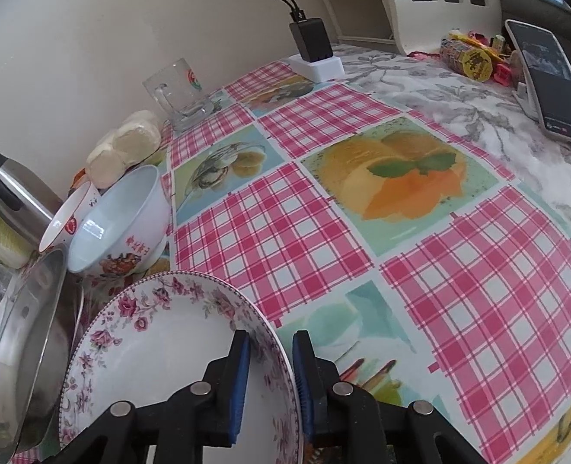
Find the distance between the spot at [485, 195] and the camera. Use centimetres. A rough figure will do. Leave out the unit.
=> 14
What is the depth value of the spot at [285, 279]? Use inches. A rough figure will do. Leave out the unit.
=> 6
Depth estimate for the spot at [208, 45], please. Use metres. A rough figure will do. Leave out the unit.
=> 0.47
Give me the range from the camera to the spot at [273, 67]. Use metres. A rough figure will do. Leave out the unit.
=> 0.45
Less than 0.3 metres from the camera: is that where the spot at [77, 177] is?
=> No.
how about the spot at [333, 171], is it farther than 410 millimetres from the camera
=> No.
